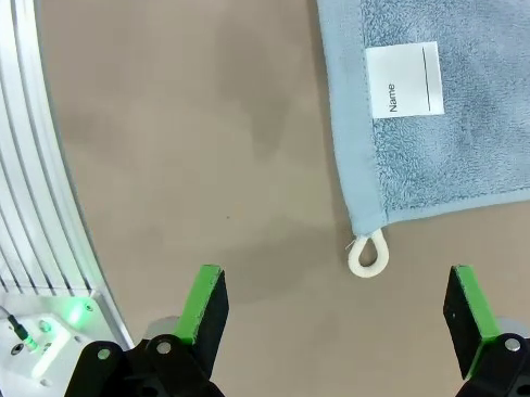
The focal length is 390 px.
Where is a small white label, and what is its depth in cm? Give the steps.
Position in the image: (404, 77)
Opposite edges: (401, 44), (408, 115)
Span in pixels = sqrt((408 - 401)^2 + (115 - 44)^2) = 71 px
True span: about 3.3 cm
Distance = focal length * true span / span in pixels = 390 * 3.3 / 71 = 18.1 cm
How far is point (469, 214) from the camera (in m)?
0.200
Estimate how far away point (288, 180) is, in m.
0.187
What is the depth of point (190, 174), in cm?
18.3
